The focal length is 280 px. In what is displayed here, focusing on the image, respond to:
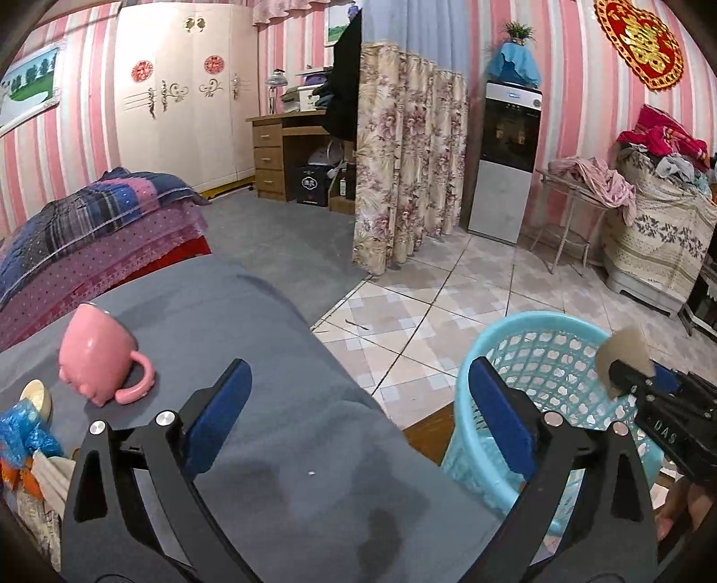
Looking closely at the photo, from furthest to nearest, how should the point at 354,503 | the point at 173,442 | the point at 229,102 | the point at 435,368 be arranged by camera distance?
the point at 229,102
the point at 435,368
the point at 354,503
the point at 173,442

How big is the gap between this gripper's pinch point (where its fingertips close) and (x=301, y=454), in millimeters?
89

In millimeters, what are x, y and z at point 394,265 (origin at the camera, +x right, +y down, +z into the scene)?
(174, -98, 1337)

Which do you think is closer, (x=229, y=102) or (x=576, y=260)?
(x=576, y=260)

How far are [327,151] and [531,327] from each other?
1.964m

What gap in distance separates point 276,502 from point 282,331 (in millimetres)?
160

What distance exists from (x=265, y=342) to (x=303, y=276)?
1017 mm

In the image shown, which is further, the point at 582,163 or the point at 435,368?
the point at 582,163

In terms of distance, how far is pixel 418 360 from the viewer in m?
0.851

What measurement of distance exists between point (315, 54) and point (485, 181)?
190.6 centimetres

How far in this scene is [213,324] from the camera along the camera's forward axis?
25.2 centimetres

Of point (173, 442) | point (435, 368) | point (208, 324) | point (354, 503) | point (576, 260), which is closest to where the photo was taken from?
point (173, 442)

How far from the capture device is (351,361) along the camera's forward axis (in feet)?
2.792

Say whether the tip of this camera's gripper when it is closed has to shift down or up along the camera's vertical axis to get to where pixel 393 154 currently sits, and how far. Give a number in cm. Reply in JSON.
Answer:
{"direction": "up", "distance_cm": 49.3}

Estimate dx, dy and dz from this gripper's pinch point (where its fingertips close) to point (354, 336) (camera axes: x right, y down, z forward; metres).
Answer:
(-0.012, 0.140, 0.810)

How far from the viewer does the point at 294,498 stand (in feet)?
0.425

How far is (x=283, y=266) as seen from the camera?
4.313ft

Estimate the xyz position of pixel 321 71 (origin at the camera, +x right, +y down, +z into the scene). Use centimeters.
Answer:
(-29.4, -168.4, 169.8)

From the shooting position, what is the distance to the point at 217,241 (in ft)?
5.148

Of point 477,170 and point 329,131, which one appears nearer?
point 329,131

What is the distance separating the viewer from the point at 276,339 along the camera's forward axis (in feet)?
0.804

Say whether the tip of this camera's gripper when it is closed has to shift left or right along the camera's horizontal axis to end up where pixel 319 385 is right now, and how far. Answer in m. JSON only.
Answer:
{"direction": "left", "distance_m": 0.030}

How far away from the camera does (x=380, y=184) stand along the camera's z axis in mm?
941

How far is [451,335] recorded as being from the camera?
3.099ft

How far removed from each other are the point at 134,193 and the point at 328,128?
1153 mm

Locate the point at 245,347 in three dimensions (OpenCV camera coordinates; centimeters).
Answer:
(-10.3, 5.6, 23.3)

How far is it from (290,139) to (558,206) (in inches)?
80.44
